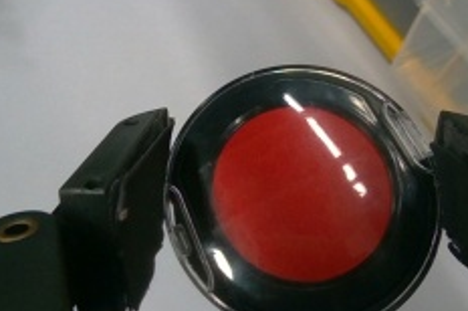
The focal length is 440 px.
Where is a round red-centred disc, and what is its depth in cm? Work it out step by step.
Location: (303, 200)
Opposite edges: (248, 120), (356, 264)
Size in pixels = √((356 - 248)² + (264 - 120)²) = 180 px
Real size ≈ 3.3 cm
Distance = focal length · real size / size in pixels = 440 · 3.3 / 180 = 8.1 cm
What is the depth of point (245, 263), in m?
0.08
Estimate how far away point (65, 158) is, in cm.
31.6
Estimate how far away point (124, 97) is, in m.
0.34
